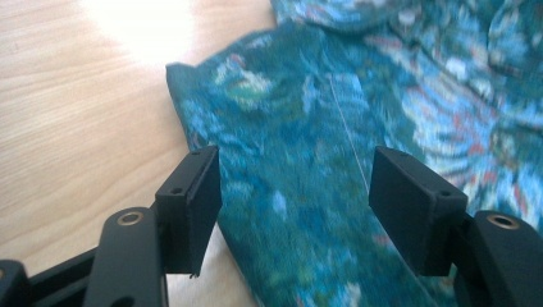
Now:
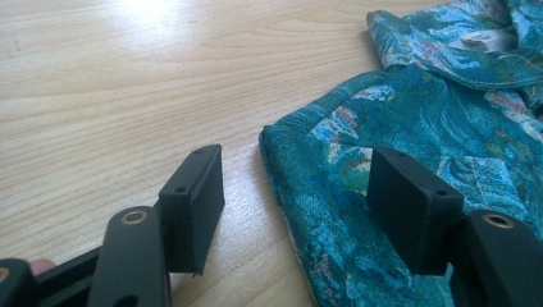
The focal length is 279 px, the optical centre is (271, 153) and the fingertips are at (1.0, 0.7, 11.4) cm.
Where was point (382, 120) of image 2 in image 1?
[265, 60]
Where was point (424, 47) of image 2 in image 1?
[307, 7]
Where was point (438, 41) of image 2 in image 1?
[323, 3]
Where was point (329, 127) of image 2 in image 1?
[224, 68]
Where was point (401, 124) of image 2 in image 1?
[283, 62]
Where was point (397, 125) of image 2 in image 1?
[280, 63]
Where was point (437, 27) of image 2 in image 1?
out of view
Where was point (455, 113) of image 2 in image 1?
[335, 52]
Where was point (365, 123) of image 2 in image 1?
[251, 62]
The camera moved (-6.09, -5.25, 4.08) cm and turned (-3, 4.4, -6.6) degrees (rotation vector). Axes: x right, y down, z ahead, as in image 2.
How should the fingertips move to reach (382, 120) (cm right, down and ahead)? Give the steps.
In image 1: (265, 60)
Lens distortion: small
Corrected for the turn = (265, 60) rotated by (3, -4.4, 6.6) degrees = (255, 42)
Shift in x = 255 − 382 = -127 px
Pixels from centre = 255 − 271 = -16 px
Depth = (focal length × move right − pixels from centre × move ahead) / shift = (279 × (-6.09) − (-16) × 4.08) / (-127) = (-1699.11 − (-65.28)) / (-127) = -1633.83 / (-127) = 12.9 cm
Right of the camera = (x − centre x) × depth / focal length = (382 − 271) × 12.9 / 279 = 5.1 cm
Down from the camera = (y − centre y) × depth / focal length = (120 − 153) × 12.9 / 279 = -1.5 cm
From the fingertips = (right, down, depth) − fingertips = (5.1, -1.5, 12.9) − (1.0, 0.7, 11.4) = (4.1, -2.2, 1.5) cm
Would the fingertips close on that exact spot? no
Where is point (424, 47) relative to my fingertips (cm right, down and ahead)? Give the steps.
In image 1: (307, 7)
Lens distortion: small
Corrected for the turn = (307, 7) rotated by (3, -4.4, 6.6) degrees = (304, -7)
Shift in x = 304 − 424 = -120 px
Pixels from centre = 304 − 271 = 33 px
Depth = (focal length × move right − pixels from centre × move ahead) / shift = (279 × (-6.09) − 33 × 4.08) / (-120) = (-1699.11 − 134.64) / (-120) = -1833.75 / (-120) = 15.3 cm
Right of the camera = (x − centre x) × depth / focal length = (424 − 271) × 15.3 / 279 = 8.4 cm
Down from the camera = (y − centre y) × depth / focal length = (47 − 153) × 15.3 / 279 = -5.8 cm
From the fingertips = (right, down, depth) − fingertips = (8.4, -5.8, 15.3) − (1.0, 0.7, 11.4) = (7.4, -6.5, 3.9) cm
Would the fingertips close on that exact spot? no
